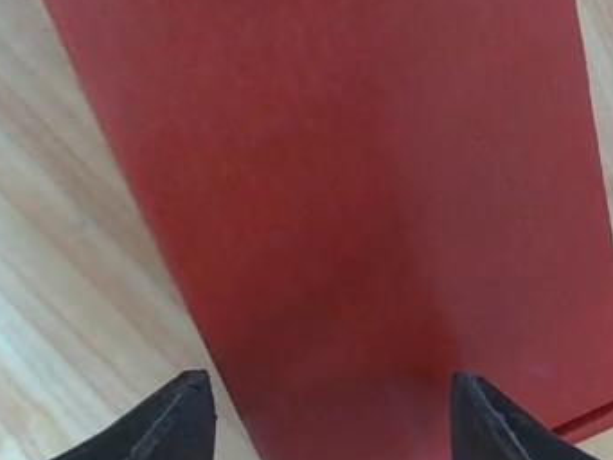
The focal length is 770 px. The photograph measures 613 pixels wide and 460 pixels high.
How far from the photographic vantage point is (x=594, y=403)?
0.155 meters

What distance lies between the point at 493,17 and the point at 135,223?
0.252ft

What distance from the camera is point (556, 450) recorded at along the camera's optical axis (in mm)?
98

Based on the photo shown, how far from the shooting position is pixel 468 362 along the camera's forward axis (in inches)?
5.69

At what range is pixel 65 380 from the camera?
0.533ft

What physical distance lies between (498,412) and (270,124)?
0.185ft

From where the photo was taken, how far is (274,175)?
125 millimetres

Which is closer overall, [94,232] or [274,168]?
[274,168]

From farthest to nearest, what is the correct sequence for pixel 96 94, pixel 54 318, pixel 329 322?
pixel 54 318 > pixel 329 322 > pixel 96 94

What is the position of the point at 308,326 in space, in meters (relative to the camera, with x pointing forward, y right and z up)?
(0.134, 0.000, -0.017)

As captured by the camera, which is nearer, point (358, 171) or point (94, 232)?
point (358, 171)

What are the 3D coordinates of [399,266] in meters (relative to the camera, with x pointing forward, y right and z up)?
(0.135, 0.017, -0.007)

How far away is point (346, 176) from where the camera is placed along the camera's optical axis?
0.127 meters

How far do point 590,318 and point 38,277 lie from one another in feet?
0.356

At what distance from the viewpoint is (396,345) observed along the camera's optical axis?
0.458 feet

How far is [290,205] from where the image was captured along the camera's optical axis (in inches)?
4.99

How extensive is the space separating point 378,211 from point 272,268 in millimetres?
20

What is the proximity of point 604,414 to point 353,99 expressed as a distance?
0.088m

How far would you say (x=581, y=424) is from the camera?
15.7cm

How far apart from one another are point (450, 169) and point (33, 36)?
2.97 inches

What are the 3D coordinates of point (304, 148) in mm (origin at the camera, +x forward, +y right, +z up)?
(124, 0, 13)

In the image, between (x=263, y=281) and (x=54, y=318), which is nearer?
(x=263, y=281)

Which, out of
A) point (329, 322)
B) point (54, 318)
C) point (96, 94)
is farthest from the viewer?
point (54, 318)
